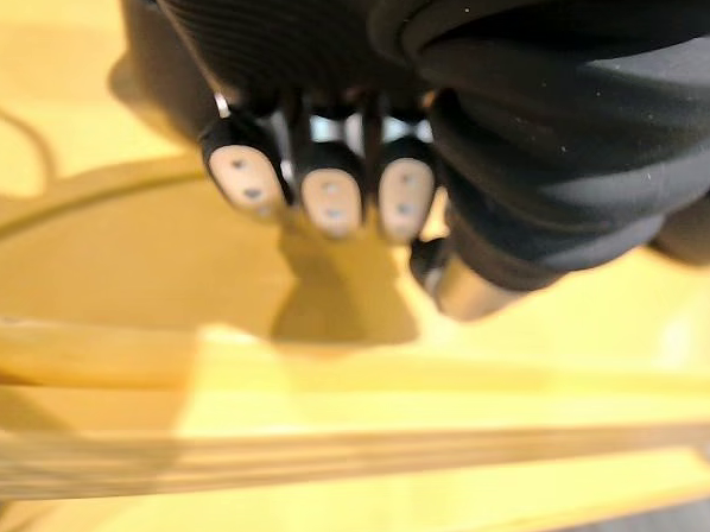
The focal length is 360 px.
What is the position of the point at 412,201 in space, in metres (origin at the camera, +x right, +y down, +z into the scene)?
(0.016, -0.018, 0.100)

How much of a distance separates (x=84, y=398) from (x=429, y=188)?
0.096 meters

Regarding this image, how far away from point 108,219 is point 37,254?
2.1cm

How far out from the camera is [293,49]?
7.5cm

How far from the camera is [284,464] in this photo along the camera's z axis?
116 millimetres

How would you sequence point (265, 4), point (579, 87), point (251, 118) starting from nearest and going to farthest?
point (579, 87)
point (265, 4)
point (251, 118)

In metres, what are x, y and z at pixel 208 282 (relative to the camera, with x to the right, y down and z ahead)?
(-0.044, 0.005, 0.110)

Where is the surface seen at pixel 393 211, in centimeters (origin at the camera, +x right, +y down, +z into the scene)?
(1.1, -1.5, 10.2)

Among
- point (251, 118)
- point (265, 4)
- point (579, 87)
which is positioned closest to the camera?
point (579, 87)

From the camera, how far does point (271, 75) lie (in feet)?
0.266

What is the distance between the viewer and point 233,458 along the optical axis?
98 mm

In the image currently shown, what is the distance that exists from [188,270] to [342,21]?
7.9 cm

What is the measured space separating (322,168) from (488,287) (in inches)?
1.95

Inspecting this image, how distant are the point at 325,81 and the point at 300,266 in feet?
0.209

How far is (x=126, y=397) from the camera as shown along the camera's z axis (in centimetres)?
8.1

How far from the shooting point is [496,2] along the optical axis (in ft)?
0.142

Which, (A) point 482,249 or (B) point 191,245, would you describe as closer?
(A) point 482,249

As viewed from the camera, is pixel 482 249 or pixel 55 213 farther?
pixel 55 213

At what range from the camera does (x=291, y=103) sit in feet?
0.290

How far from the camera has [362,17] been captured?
0.067 meters

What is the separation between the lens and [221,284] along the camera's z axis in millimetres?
111

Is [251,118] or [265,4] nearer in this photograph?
[265,4]

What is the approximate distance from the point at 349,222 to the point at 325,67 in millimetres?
40
